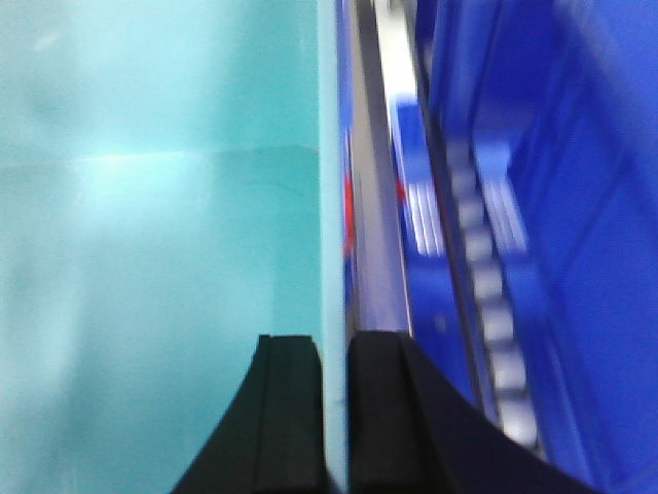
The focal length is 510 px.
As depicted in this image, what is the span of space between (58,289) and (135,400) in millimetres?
63

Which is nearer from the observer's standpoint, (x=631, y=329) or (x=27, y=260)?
(x=27, y=260)

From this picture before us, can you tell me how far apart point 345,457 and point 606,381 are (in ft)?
0.950

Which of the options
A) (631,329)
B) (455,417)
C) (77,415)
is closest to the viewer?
(455,417)

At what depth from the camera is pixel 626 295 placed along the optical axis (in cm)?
28.5

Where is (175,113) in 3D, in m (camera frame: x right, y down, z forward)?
(-0.069, -0.052, 0.228)

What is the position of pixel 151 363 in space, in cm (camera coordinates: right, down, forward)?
(-7.0, 5.2, 20.2)

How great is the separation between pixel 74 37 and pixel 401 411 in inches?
8.88

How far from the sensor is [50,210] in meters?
0.240

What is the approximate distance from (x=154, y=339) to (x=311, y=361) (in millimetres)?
124

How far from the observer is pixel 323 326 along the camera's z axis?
0.364ft

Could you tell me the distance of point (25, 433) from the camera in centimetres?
21.8

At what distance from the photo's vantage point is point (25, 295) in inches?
9.12

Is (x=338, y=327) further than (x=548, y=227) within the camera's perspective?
No

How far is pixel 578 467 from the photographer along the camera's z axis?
331mm

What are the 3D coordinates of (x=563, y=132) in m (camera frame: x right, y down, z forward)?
(0.158, -0.067, 0.349)

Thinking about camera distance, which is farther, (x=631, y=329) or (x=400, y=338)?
(x=631, y=329)

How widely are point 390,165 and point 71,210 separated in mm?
296

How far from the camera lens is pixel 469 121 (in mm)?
482

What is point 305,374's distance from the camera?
97 mm

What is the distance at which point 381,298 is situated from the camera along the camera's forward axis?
15.16 inches

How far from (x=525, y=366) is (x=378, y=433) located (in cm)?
32.8

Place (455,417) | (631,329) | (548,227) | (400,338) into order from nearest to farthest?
1. (455,417)
2. (400,338)
3. (631,329)
4. (548,227)
